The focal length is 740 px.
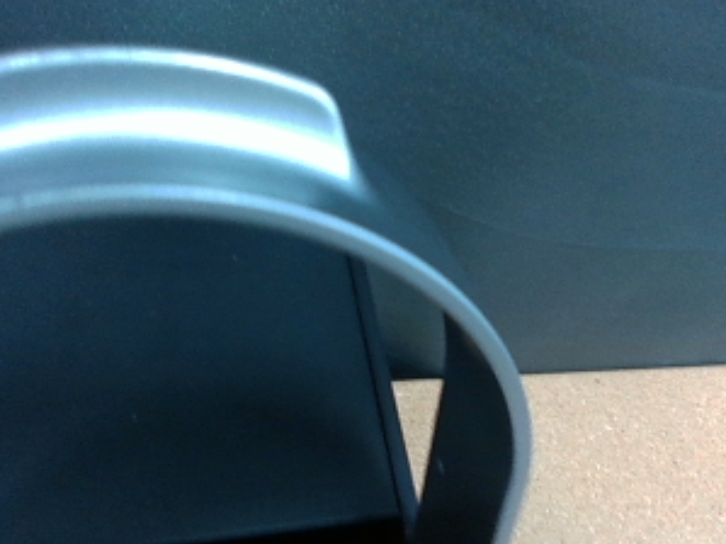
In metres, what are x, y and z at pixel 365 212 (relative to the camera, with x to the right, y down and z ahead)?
(0.000, -0.008, 0.096)

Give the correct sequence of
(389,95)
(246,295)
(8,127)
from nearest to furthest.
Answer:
(8,127), (246,295), (389,95)

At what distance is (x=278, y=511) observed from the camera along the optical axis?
183 millimetres

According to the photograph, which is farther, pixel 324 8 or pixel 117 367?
pixel 324 8

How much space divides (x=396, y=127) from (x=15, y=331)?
0.226 meters

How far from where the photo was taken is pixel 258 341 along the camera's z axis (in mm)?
213

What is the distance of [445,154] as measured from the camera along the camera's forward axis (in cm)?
38.8

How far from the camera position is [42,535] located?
0.563ft

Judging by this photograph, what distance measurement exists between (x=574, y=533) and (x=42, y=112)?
1.662 feet

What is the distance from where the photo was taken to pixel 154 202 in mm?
84

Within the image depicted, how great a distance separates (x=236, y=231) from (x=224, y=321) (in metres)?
0.036

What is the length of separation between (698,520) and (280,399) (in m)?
0.449

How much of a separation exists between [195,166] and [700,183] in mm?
358

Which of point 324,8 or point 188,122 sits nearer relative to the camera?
point 188,122

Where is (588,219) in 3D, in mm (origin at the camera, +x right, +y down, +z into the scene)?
(126, -29, 412)

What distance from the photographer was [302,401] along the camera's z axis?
0.665 ft

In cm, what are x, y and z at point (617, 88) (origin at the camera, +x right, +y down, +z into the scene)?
(11.5, -8.3, 33.4)

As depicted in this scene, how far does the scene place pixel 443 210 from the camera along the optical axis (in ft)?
1.395

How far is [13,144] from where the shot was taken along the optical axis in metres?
0.085

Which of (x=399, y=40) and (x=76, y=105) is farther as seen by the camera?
(x=399, y=40)

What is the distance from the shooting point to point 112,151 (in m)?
0.086

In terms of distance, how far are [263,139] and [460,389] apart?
0.069 metres

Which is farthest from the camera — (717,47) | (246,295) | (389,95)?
(389,95)
